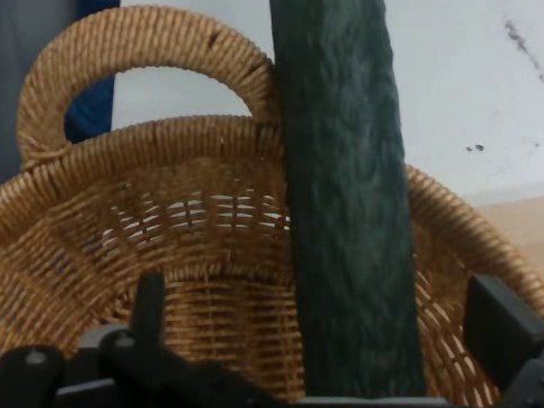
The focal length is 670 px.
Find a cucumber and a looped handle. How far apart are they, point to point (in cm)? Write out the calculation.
Cucumber: pixel (340, 161), depth ≈ 20.1 cm
Looped handle: pixel (134, 31), depth ≈ 23.1 cm
Difference across the image ≈ 7.8 cm
Depth difference = 23.1 - 20.1 = 3.0 cm
Straight-line distance = √(difference across the image² + depth difference²) = √(7.8² + 3.0²) = 8.4 cm
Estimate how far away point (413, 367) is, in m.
0.19
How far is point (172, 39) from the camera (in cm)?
23.0
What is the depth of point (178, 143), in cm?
27.0
